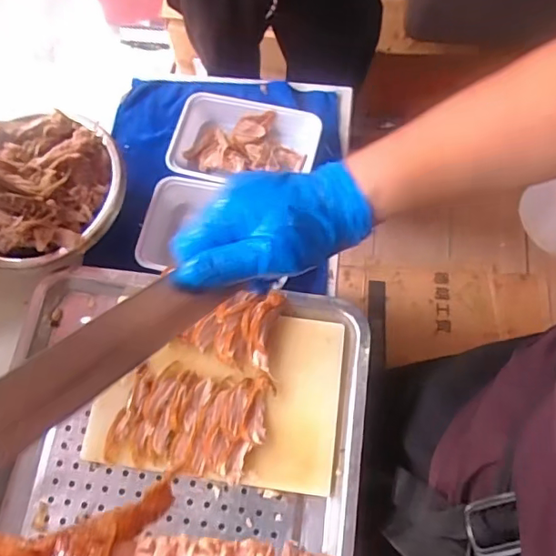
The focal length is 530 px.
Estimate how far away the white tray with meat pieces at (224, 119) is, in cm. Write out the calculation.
Endpoints: (174, 130), (315, 156)
Actual span ~ 17.1 cm
Span in pixels = sqrt((315 - 174)**2 + (156 - 130)**2) = 143 px
Distance from the camera = focal length * actual span / span in pixels = 530 * 17.1 / 143 = 63.4 cm
